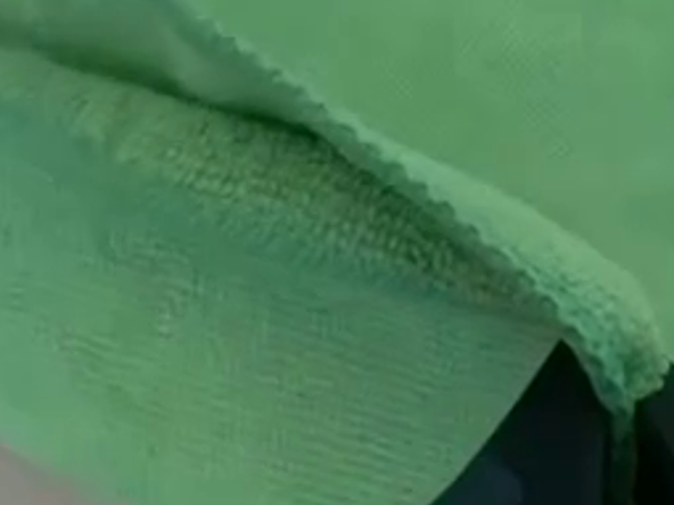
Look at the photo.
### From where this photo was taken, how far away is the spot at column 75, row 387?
17.1 centimetres

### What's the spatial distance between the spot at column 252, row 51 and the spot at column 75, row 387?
7.3 centimetres

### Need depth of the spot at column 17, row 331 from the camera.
17.5 centimetres

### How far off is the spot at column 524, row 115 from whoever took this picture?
17.3 centimetres

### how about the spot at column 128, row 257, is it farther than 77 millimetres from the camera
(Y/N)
Y

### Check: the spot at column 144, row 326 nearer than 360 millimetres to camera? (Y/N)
Y

